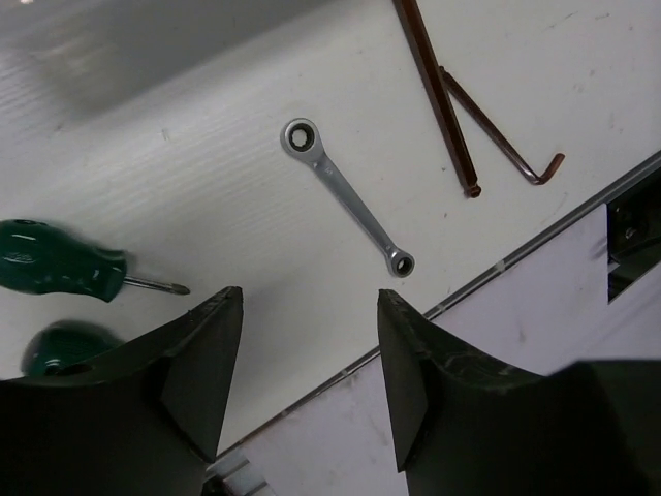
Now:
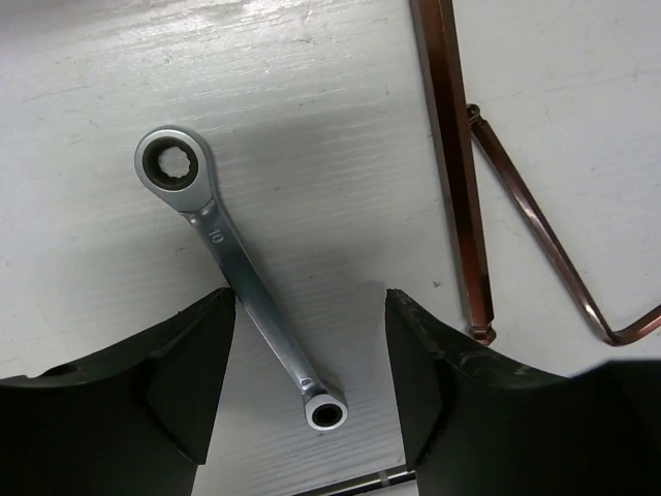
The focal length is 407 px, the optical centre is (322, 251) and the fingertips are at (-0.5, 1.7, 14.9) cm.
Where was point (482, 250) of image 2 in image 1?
[464, 143]
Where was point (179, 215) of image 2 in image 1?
[306, 164]
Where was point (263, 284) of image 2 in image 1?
[356, 193]
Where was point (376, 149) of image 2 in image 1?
[398, 99]
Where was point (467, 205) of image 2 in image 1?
[451, 118]
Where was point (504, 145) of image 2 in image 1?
[459, 82]
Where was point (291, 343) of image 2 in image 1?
[376, 224]
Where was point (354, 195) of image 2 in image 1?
[392, 127]
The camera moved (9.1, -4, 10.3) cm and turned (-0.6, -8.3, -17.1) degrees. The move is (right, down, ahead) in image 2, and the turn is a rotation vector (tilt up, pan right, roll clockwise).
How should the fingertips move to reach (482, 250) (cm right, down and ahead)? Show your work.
In image 1: (464, 143)
Lens distortion: small
With the camera's turn undone = (464, 143) rotated by (0.6, 8.3, 17.1) degrees = (563, 190)
Disparity in x = 563 - 482 = 81 px
Pixels from centre = 563 - 322 = 241 px
Depth = (focal length × move right - pixels from centre × move ahead) / disparity = (407 × 9.1 - 241 × 10.3) / 81 = (3703.7 - 2482.3) / 81 = 1221.4 / 81 = 15.1 cm
Right of the camera = (x - centre x) × depth / focal length = (482 - 322) × 15.1 / 407 = 5.9 cm
Down from the camera = (y - centre y) × depth / focal length = (250 - 251) × 15.1 / 407 = 0.0 cm
Offset = (right, down, depth) - fingertips = (5.9, 0.0, 15.1) - (-0.5, 1.7, 14.9) = (6.4, -1.7, 0.2) cm
Would the fingertips close on that exact spot? no
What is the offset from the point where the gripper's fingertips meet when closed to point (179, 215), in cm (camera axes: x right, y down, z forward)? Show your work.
In image 1: (306, 164)
Lens distortion: small
With the camera's turn undone = (306, 164) rotated by (0.6, 8.3, 17.1) degrees = (392, 167)
Disparity in x = 392 - 179 = 213 px
Pixels from centre = 392 - 322 = 70 px
Depth = (focal length × move right - pixels from centre × move ahead) / disparity = (407 × 9.1 - 70 × 10.3) / 213 = (3703.7 - 721) / 213 = 2982.7 / 213 = 14.0 cm
Right of the camera = (x - centre x) × depth / focal length = (179 - 322) × 14.0 / 407 = -4.9 cm
Down from the camera = (y - centre y) × depth / focal length = (215 - 251) × 14.0 / 407 = -1.2 cm
Offset = (right, down, depth) - fingertips = (-4.9, -1.2, 14.0) - (-0.5, 1.7, 14.9) = (-4.4, -2.9, -0.9) cm
Would the fingertips close on that exact spot? no
